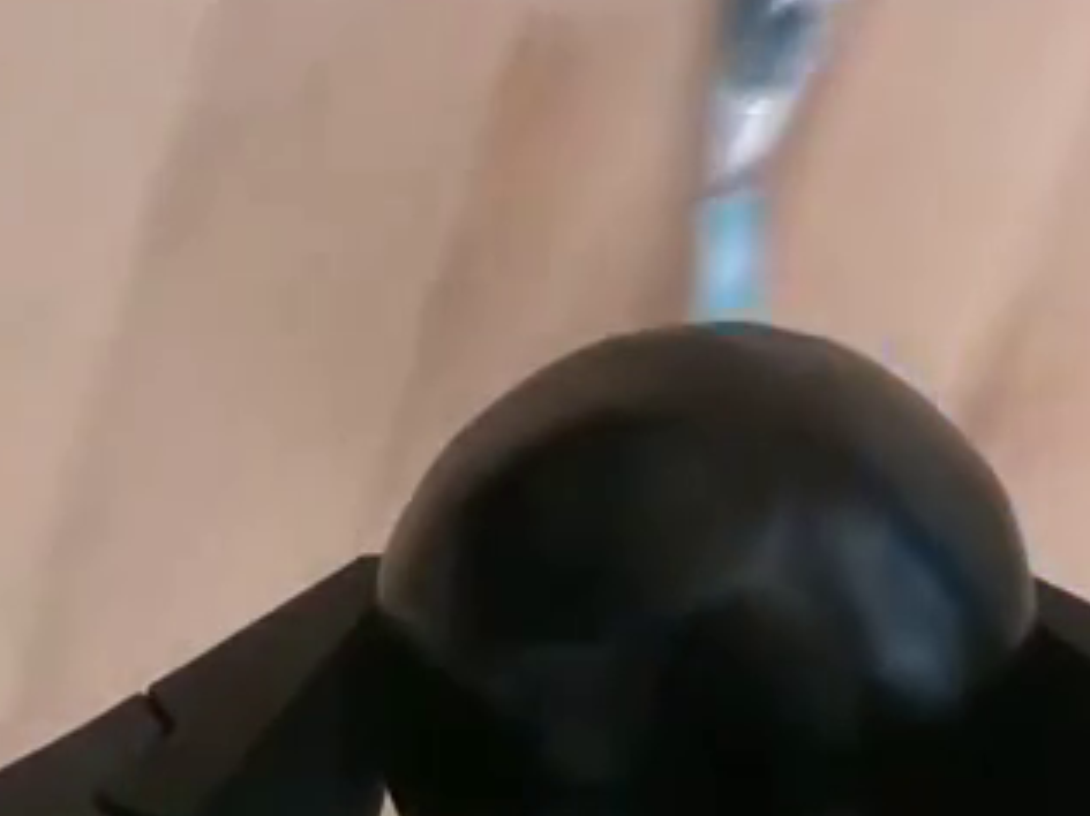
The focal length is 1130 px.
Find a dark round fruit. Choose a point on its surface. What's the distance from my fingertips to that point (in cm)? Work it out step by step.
Where the fingertips would meet: at (705, 604), depth ≈ 10.9 cm
Dark round fruit: at (711, 596), depth ≈ 7.7 cm
Ahead = object depth - fingertip depth = 7.7 - 10.9 = -3.2 cm
Right of the fingertips ≈ -0.3 cm
Down from the fingertips ≈ -0.6 cm
Distance = sqrt(ahead^2 + right^2 + down^2) = sqrt((-3.2)^2 + (-0.3)^2 + (-0.6)^2) = 3.3 cm
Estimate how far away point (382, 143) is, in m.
0.177
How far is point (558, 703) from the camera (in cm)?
7.9
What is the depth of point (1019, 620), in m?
0.085
